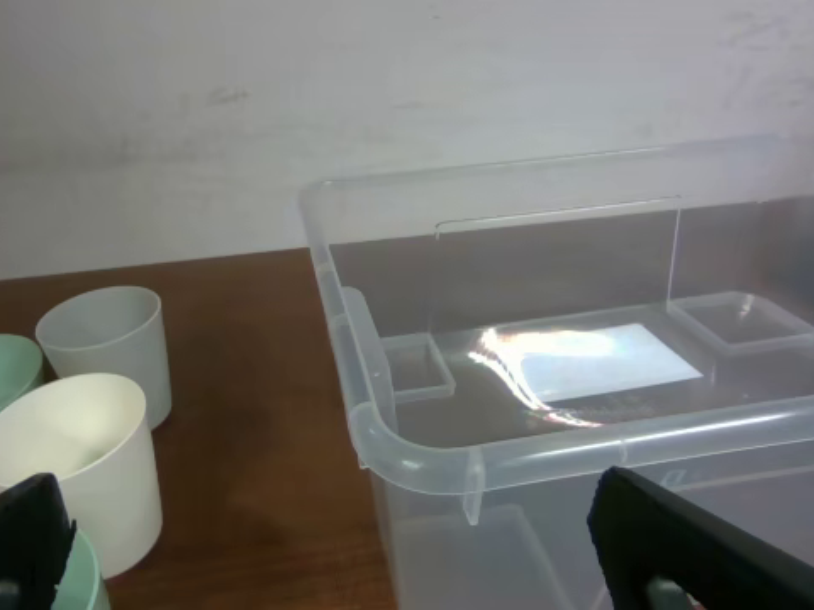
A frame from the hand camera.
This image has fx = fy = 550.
**After mirroring the image left-to-right, on which side of the gripper, left or right, would the cup sit?**
right

**From the camera's view, which side of the gripper, left or right, is the same side the cup is on?**
left

